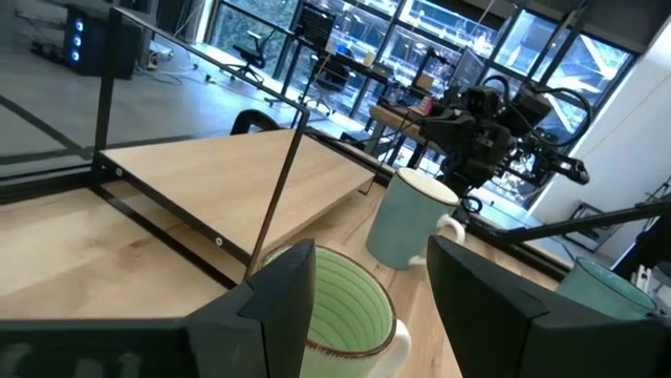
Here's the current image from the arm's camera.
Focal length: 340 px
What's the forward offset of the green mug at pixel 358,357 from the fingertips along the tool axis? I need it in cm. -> 3.6 centimeters
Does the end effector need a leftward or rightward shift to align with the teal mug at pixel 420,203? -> right
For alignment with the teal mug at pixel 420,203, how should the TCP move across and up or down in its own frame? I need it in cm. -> 9.2 centimeters to the right; 10.3 centimeters down
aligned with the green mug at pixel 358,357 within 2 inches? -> no
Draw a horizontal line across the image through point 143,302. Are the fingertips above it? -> yes
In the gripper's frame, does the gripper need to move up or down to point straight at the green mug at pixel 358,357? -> down
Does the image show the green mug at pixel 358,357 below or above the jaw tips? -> below
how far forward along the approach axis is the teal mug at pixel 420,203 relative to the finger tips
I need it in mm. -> 301 millimeters
